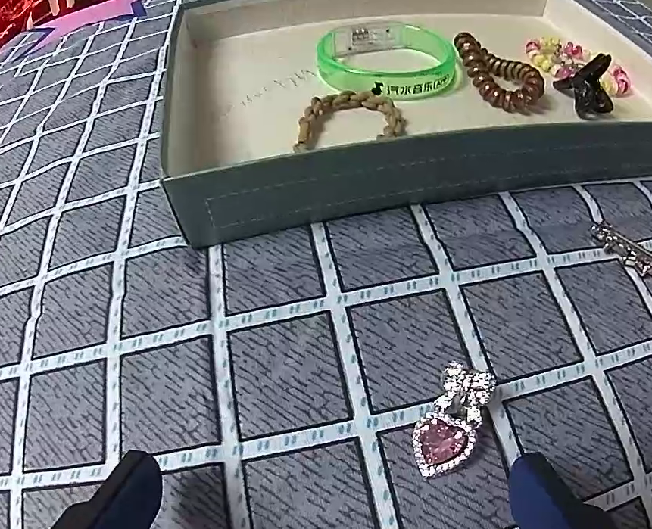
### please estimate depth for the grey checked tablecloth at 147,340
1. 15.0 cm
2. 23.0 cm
1. 15.0 cm

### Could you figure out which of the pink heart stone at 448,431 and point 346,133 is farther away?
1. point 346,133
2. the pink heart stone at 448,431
1. point 346,133

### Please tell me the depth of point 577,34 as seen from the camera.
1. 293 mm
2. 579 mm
1. 293 mm

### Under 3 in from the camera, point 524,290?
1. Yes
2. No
2. No

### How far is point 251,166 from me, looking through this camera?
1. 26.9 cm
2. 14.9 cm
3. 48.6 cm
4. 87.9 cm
2. 14.9 cm

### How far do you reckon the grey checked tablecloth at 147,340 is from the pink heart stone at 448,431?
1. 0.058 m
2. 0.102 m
2. 0.102 m

